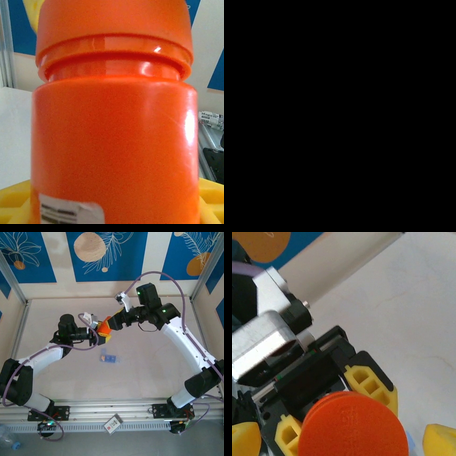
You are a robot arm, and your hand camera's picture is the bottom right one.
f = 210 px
The cap at (353, 439) lies roughly 0.007 meters from the fingertips.
